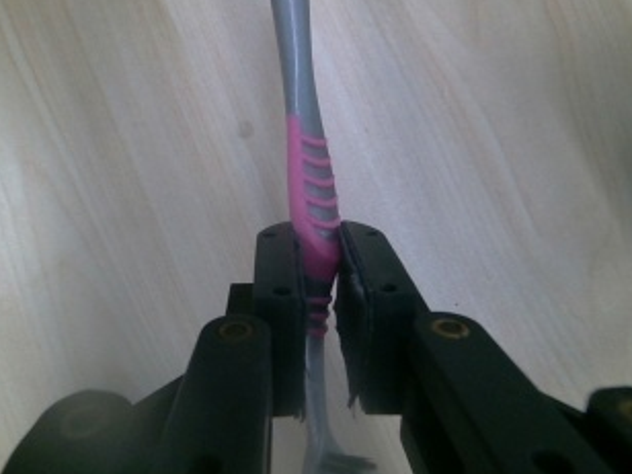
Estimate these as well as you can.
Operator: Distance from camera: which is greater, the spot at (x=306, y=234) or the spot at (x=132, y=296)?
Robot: The spot at (x=132, y=296) is the farther one.
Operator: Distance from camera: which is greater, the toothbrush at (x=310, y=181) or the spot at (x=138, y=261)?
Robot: The spot at (x=138, y=261) is the farther one.
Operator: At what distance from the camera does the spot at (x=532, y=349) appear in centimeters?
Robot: I'd estimate 16.6 centimeters.
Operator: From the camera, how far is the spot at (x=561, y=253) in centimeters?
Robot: Roughly 16.6 centimeters.
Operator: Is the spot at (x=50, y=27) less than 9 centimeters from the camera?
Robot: No.
